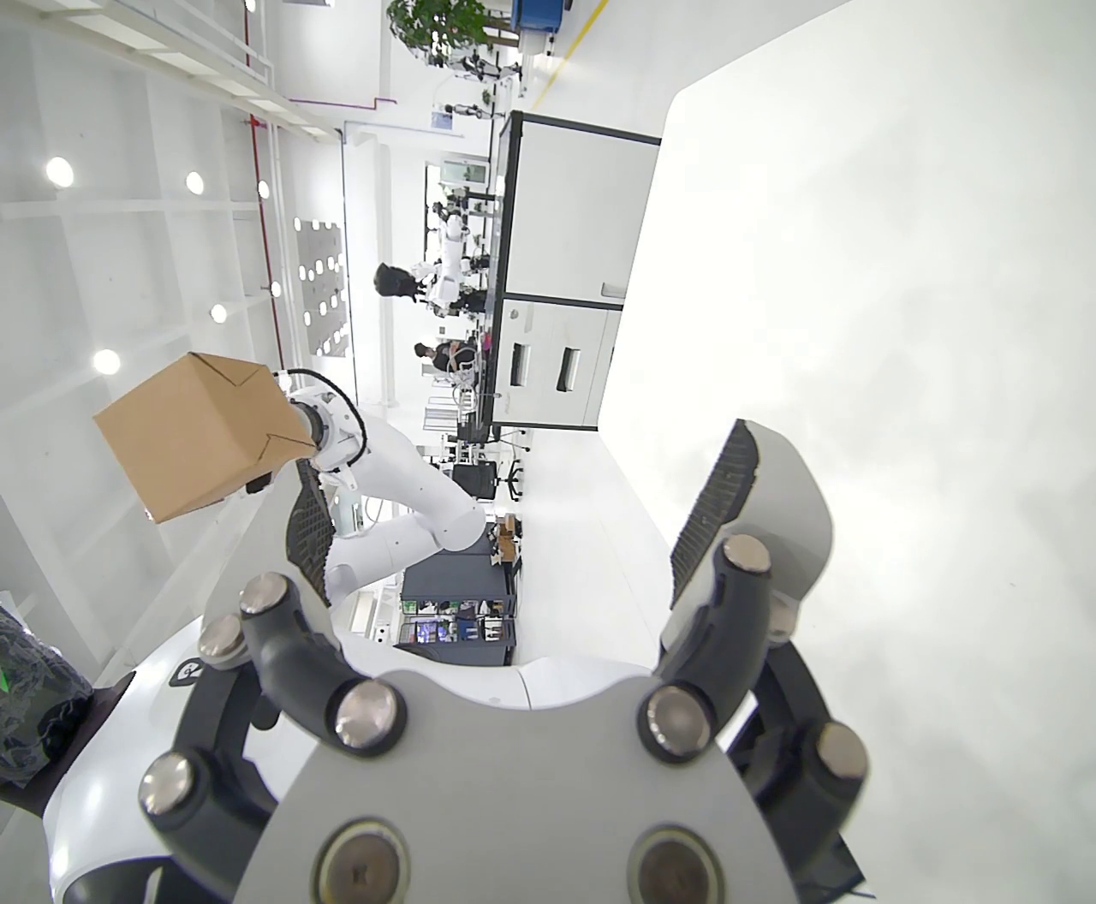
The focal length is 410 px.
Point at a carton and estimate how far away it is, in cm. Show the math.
Position in the image: (198, 433)
Edge pixels: (128, 477), (278, 387)
Apparent size = sqrt((278 - 128)**2 + (477 - 387)**2) = 175 px
Actual size ~ 11.0 cm
Distance = focal length * actual size / apparent size = 410 * 11.0 / 175 = 25.8 cm
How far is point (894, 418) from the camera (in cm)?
28.1
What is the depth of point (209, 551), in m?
5.701
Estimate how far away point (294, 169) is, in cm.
619.0
